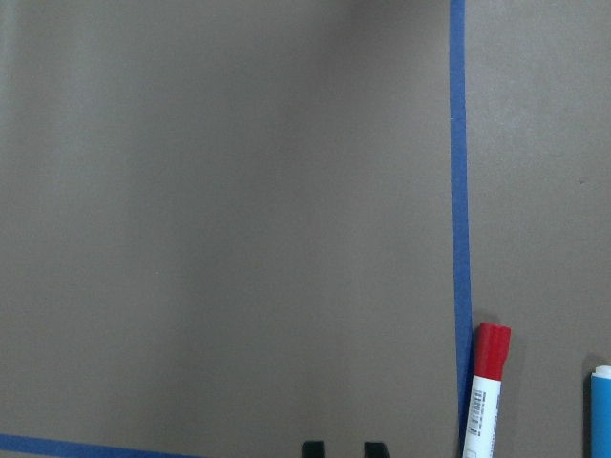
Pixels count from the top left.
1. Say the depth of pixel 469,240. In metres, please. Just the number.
0.279
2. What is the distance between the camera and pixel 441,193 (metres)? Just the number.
0.288
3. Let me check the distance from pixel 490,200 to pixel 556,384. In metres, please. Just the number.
0.115
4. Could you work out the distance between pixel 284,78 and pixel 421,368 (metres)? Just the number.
0.219
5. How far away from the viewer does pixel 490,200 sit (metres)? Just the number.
0.282
